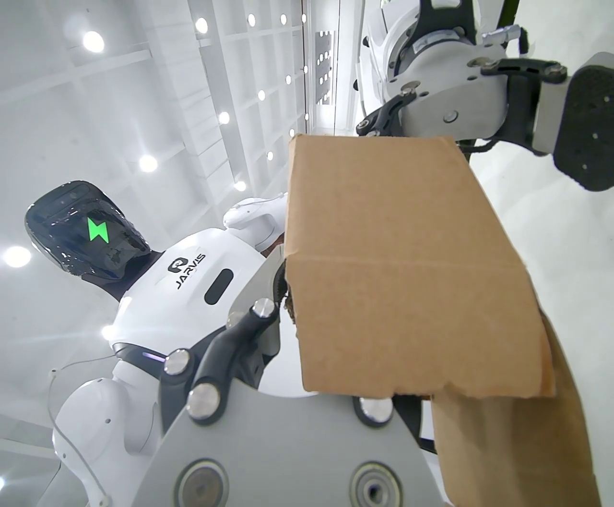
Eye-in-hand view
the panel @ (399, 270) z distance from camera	6.8 cm
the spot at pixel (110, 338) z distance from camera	36.3 cm
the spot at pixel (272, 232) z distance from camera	59.1 cm
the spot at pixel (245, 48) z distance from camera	454.4 cm
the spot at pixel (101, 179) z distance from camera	351.0 cm
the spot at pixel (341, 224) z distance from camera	7.9 cm
